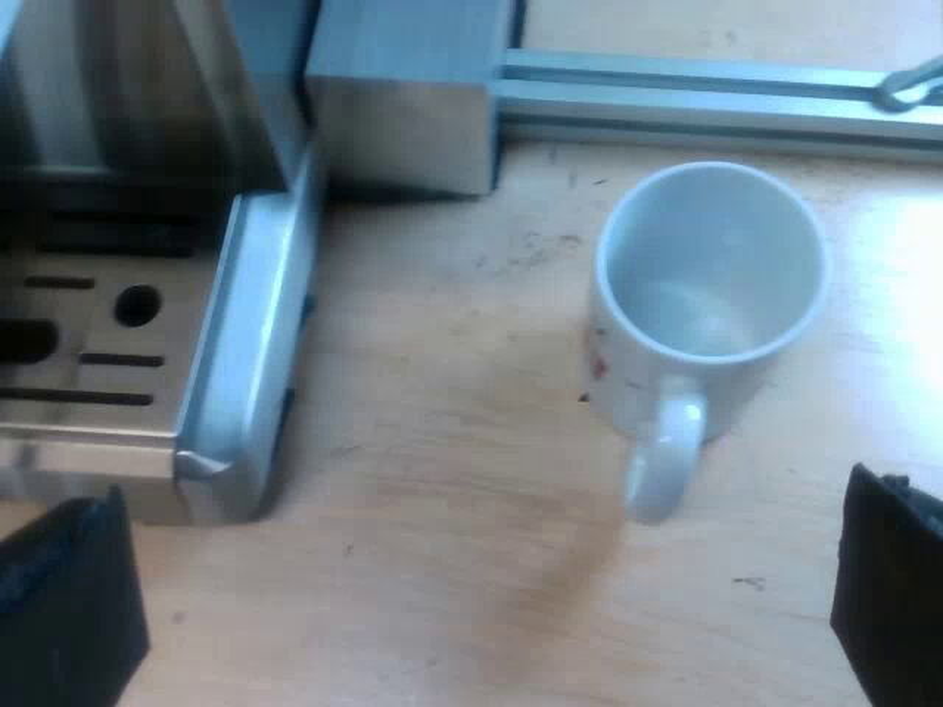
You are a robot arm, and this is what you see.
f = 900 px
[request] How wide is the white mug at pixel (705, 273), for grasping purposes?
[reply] Close to 7.5 cm.
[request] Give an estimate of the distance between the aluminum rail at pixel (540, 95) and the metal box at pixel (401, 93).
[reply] Looks like 8.4 cm.
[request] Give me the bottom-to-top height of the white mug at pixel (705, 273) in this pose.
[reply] It stands 9.6 cm high.
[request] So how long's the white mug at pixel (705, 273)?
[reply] It measures roughly 11.7 cm.
